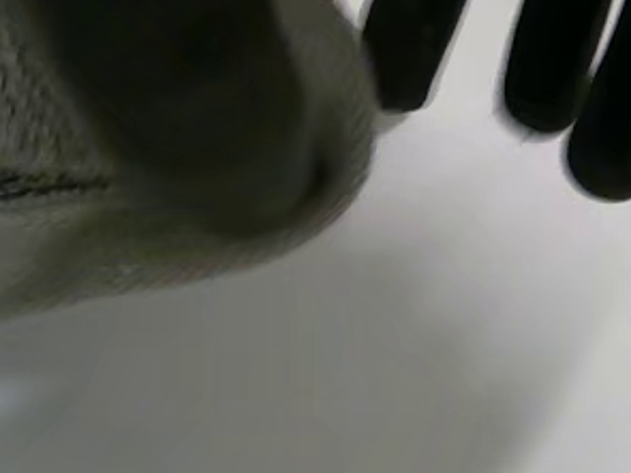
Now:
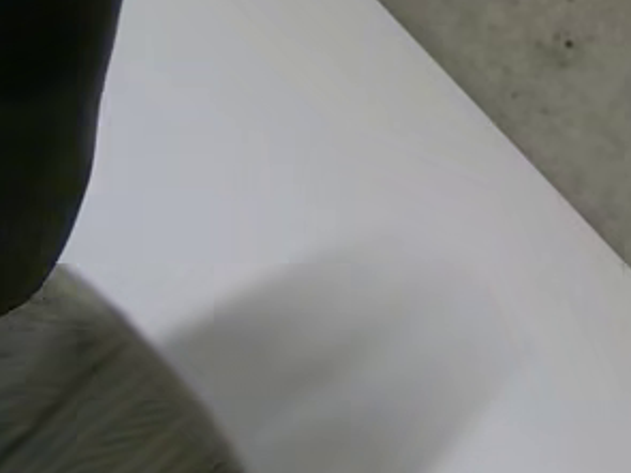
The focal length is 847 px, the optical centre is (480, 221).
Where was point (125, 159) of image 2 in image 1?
out of view
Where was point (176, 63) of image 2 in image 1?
out of view
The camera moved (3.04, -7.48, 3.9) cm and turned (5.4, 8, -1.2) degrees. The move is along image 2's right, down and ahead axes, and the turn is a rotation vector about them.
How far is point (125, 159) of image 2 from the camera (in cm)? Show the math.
Match in image 1: out of view, so can't triangulate
Depth ≈ 33.1 cm
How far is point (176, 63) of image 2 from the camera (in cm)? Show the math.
Match in image 1: out of view, so can't triangulate
Depth ≈ 39.4 cm
